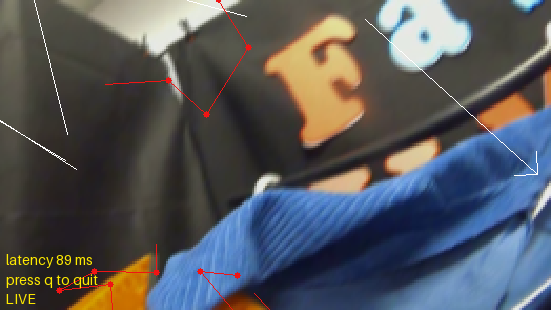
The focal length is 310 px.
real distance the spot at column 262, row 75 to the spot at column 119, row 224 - 585mm
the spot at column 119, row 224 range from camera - 567mm
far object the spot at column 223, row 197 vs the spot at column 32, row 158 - the spot at column 223, row 197
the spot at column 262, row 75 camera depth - 836mm
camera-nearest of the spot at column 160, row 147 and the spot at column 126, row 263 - the spot at column 126, row 263
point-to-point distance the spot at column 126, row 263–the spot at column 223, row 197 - 381mm
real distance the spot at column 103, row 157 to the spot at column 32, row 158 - 186mm
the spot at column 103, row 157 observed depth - 587mm
